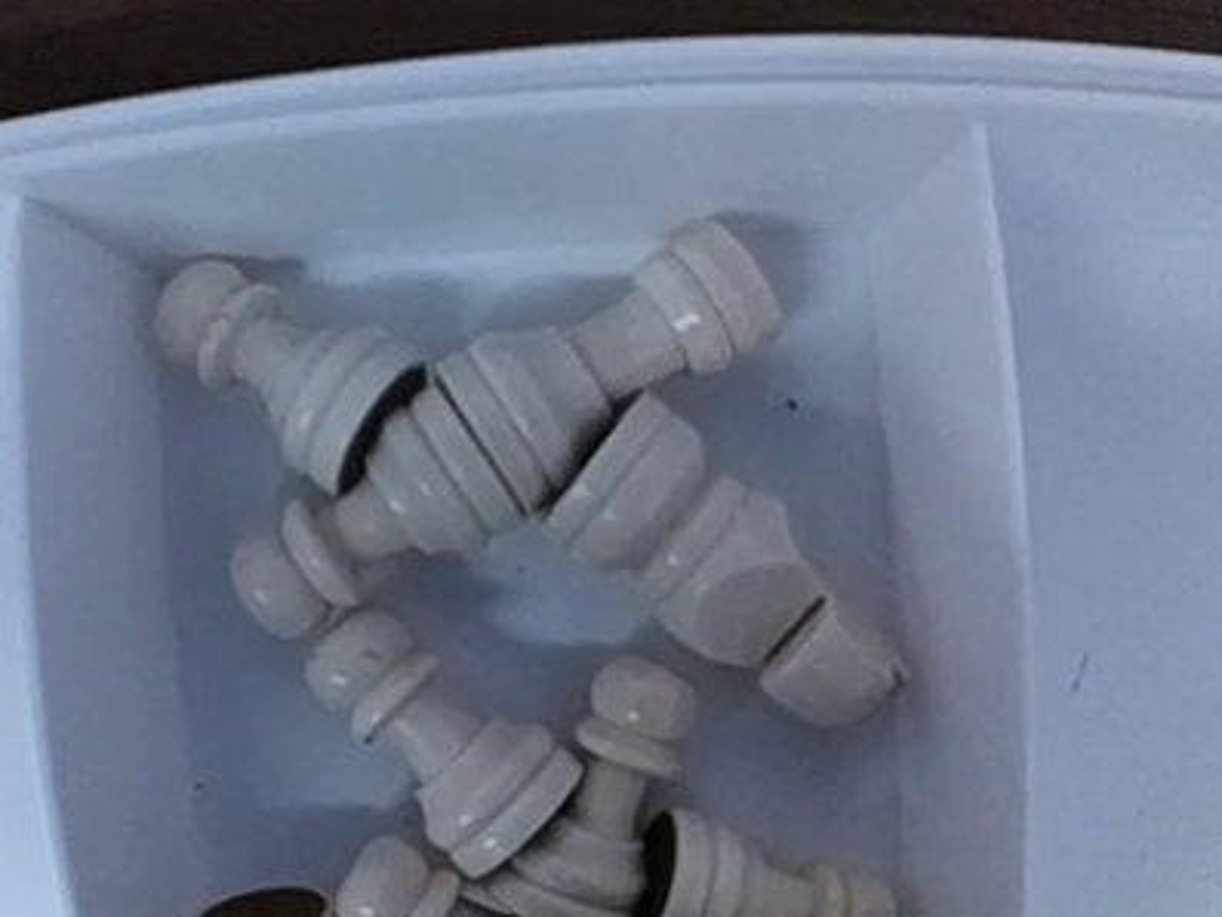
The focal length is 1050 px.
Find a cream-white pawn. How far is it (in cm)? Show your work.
Position in the image: (500, 780)
Edge pixels: (331, 628), (536, 833)
Apparent size = √((536 − 331)² + (833 − 628)²) = 290 px
Real size ≈ 2.8 cm
Distance from the camera = focal length × real size / apparent size = 1050 × 2.8 / 290 = 10.1 cm
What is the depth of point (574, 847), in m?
0.097
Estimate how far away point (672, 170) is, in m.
0.087
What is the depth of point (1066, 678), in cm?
11.0
